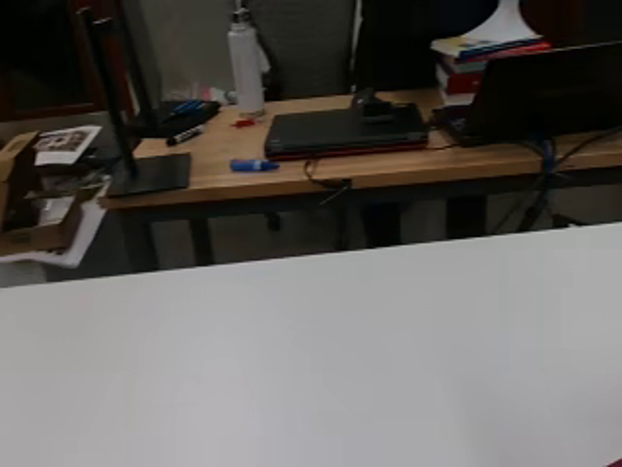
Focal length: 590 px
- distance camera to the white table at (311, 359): 56 centimeters
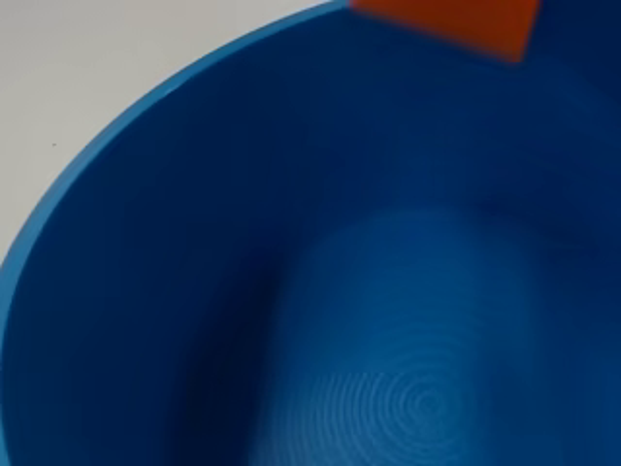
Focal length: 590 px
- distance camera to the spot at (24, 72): 39 centimeters
